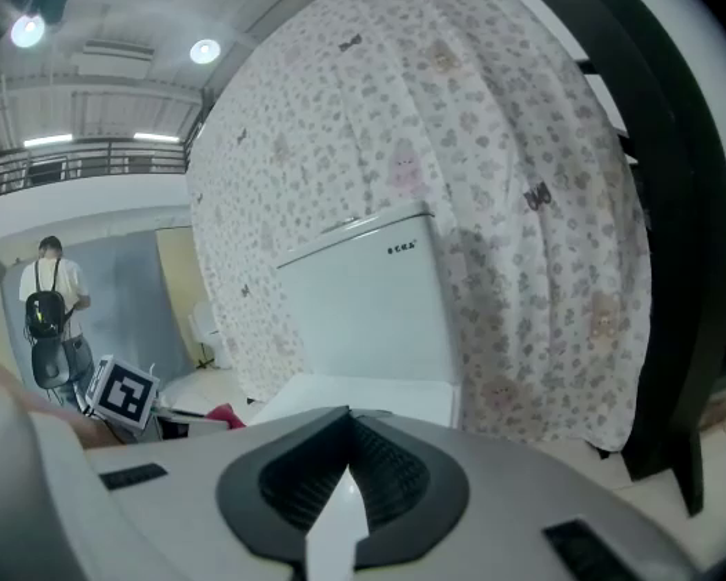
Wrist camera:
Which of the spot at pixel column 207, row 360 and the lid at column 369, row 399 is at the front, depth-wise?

The lid at column 369, row 399.

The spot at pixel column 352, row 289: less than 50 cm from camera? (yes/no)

Yes.

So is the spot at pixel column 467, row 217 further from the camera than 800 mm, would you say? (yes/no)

No.

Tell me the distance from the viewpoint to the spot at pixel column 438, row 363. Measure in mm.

About 345 mm.

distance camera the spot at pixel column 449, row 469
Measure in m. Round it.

About 0.05 m.

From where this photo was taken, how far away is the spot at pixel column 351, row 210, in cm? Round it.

About 60 cm.

